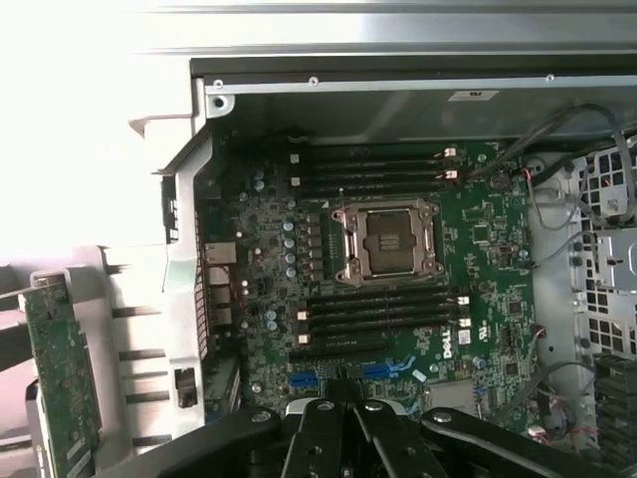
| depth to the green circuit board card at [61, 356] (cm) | 29.2 |
